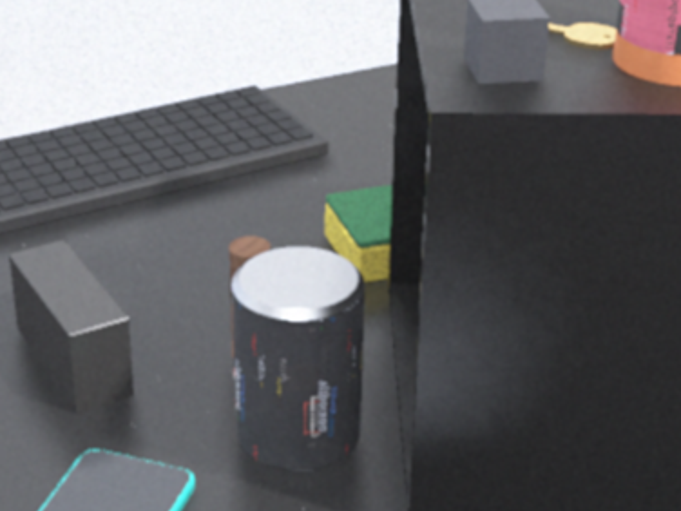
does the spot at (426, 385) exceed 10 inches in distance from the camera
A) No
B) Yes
B
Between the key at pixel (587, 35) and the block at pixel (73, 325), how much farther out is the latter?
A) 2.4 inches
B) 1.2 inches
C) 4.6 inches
C
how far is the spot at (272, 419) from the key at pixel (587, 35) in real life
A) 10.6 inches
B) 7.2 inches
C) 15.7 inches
A
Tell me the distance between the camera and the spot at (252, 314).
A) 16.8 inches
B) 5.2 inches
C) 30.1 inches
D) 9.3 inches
C
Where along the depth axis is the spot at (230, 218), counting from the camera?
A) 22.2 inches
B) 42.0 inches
B
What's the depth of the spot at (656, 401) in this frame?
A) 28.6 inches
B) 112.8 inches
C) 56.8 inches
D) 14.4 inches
A
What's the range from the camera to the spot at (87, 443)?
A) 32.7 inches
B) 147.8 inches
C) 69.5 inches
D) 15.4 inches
A
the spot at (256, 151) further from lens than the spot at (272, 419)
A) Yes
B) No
A
